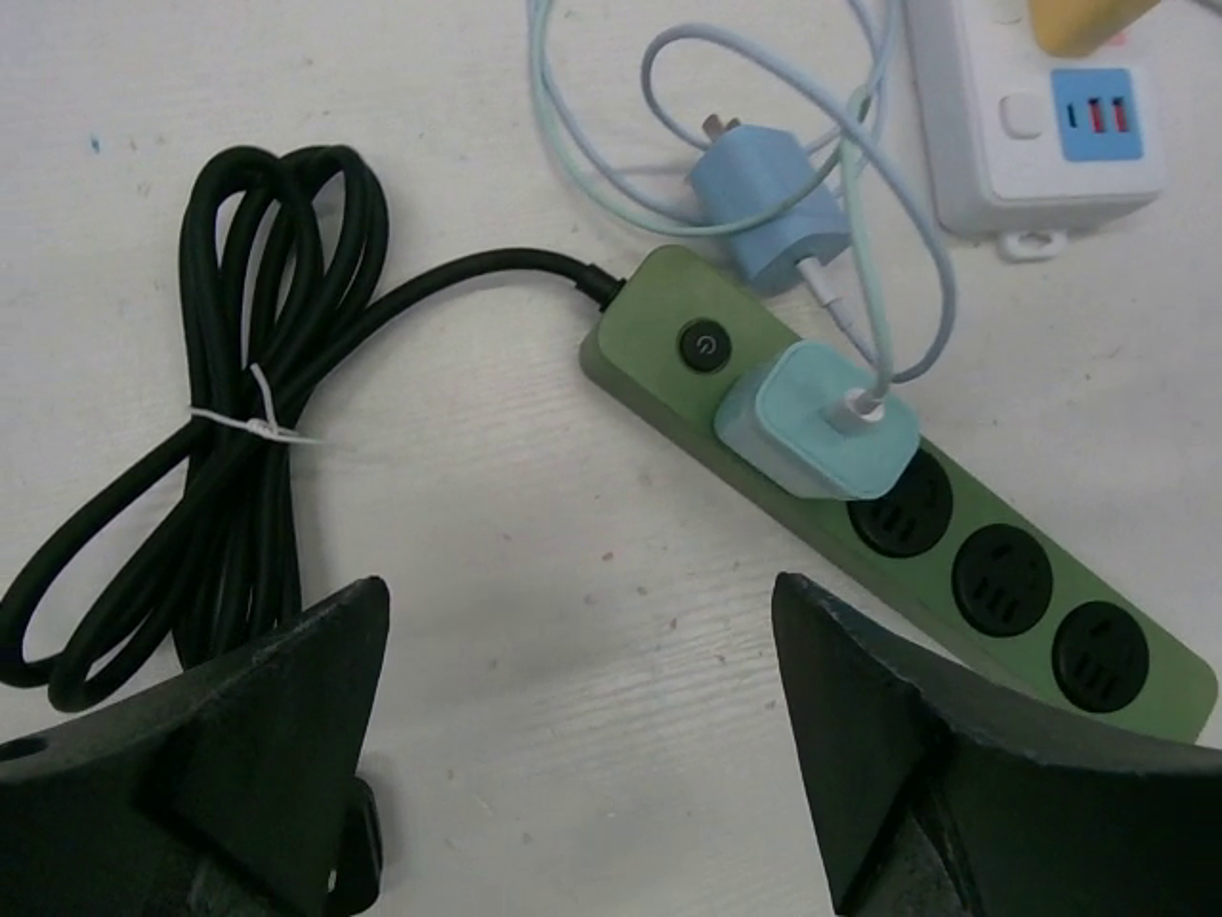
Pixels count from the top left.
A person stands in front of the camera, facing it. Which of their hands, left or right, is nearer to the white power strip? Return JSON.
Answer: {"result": "left"}
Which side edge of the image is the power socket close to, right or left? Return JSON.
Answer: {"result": "right"}
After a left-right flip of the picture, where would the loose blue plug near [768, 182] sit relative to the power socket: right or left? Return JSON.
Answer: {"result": "right"}
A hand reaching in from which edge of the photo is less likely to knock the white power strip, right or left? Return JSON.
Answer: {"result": "left"}
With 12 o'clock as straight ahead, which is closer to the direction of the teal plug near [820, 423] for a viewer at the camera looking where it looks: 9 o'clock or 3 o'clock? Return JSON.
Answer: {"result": "3 o'clock"}
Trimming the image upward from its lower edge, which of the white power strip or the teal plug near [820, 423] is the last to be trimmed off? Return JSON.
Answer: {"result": "the white power strip"}
